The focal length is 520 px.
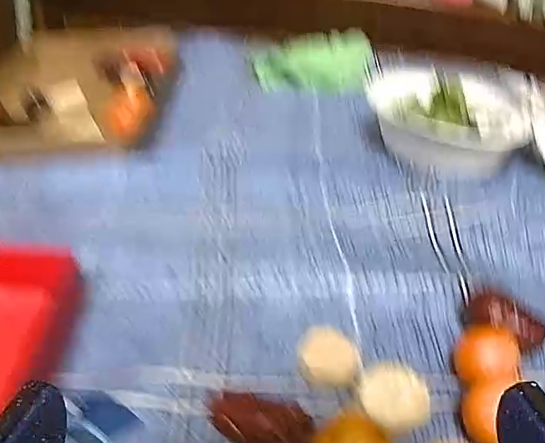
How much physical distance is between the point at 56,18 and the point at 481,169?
40.58 inches

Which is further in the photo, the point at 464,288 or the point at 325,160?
the point at 325,160

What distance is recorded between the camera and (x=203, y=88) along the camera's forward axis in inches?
22.51

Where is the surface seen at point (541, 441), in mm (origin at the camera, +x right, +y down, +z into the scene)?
(50, 41, 80)

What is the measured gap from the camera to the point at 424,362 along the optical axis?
0.250 m

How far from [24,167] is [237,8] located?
25.00 inches

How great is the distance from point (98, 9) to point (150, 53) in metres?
0.532

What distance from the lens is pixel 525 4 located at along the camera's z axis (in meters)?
0.742

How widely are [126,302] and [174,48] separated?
417mm

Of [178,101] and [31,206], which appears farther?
[178,101]

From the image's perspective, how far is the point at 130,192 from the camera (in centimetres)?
37.5

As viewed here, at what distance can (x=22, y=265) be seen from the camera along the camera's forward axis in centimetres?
25.7

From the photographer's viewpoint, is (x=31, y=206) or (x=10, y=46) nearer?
(x=31, y=206)

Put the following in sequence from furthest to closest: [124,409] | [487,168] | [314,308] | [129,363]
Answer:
1. [487,168]
2. [314,308]
3. [129,363]
4. [124,409]

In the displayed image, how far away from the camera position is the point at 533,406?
0.287ft

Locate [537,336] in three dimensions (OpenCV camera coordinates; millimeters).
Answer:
(143, 61, 245)

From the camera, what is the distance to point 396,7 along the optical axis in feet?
2.646

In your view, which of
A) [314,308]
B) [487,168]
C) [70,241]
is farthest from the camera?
[487,168]

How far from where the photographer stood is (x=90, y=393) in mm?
225

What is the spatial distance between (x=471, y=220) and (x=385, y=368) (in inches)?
6.85

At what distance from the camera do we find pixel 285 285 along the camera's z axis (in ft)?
0.967

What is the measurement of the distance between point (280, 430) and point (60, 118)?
0.402m

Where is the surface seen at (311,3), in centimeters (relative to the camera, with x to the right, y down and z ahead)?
(6.7, -38.4, 84.8)
